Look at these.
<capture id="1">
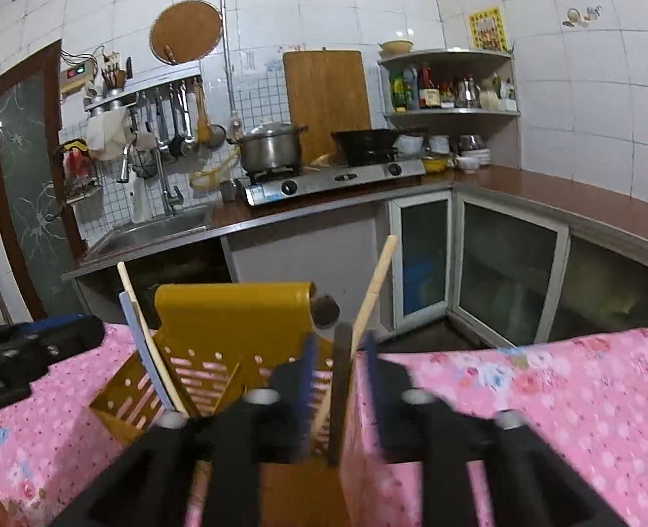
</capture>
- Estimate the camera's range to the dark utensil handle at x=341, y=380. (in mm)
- 118 mm
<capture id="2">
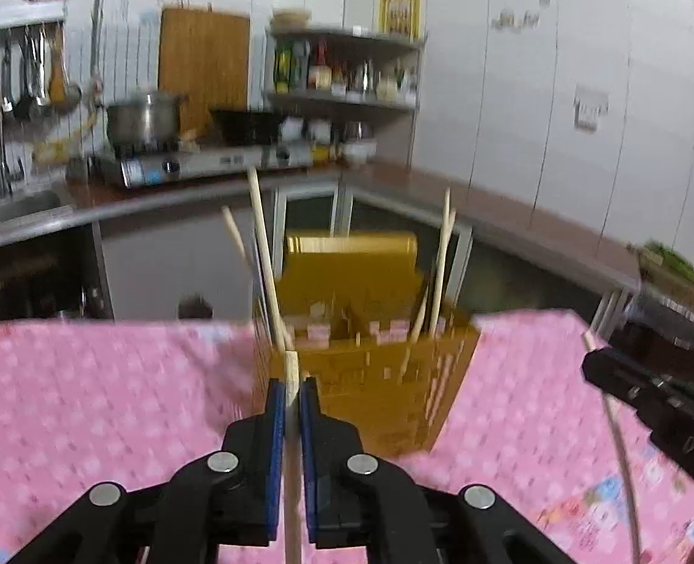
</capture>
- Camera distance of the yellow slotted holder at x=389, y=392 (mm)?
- 254 mm
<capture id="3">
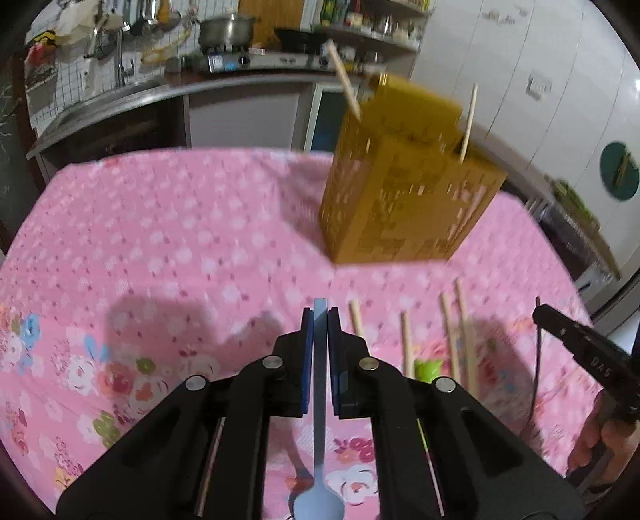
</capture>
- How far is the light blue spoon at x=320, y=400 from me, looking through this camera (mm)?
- 106 mm
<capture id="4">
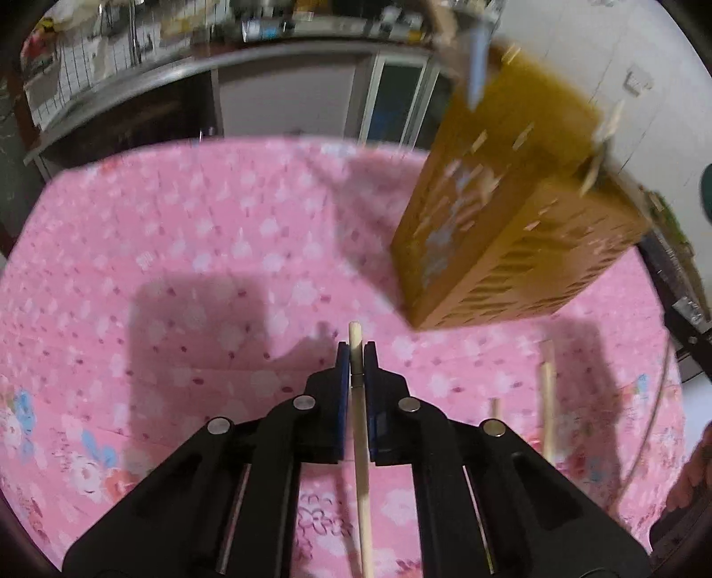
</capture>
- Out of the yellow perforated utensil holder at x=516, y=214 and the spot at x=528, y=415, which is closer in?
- the yellow perforated utensil holder at x=516, y=214
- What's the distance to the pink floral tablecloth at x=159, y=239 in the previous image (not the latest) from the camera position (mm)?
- 206 mm
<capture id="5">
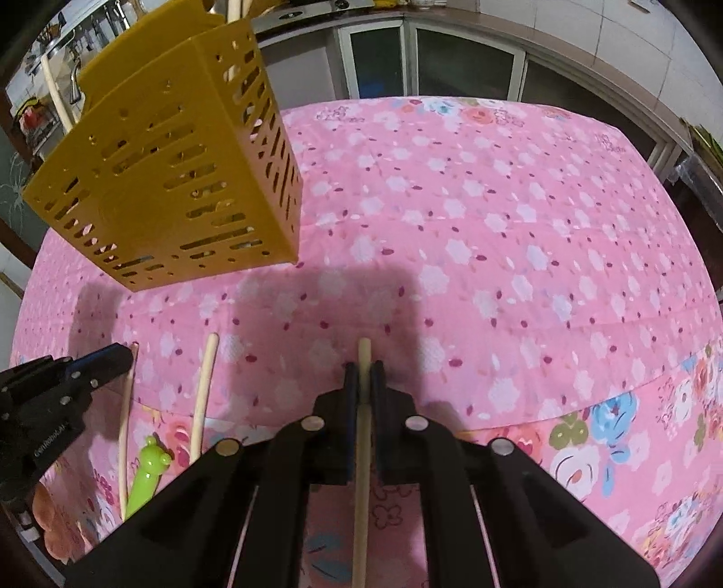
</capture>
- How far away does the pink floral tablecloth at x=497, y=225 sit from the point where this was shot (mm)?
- 153 mm
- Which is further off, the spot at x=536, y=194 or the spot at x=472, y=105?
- the spot at x=472, y=105
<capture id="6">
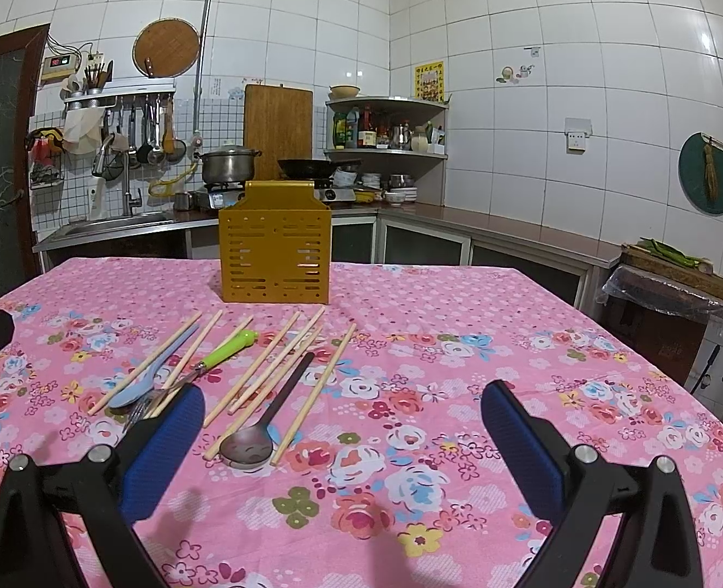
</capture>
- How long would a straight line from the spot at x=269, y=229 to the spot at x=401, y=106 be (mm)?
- 1737 mm
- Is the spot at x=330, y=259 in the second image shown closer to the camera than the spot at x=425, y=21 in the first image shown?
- yes
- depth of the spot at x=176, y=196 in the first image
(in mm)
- 1211 mm
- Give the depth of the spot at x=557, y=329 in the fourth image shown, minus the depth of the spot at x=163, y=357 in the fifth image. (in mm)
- 60 mm
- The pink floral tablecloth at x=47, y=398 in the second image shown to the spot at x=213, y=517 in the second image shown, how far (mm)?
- 336 mm
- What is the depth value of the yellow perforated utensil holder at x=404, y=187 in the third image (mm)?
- 173 mm
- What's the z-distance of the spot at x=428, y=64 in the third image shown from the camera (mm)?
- 1181 mm
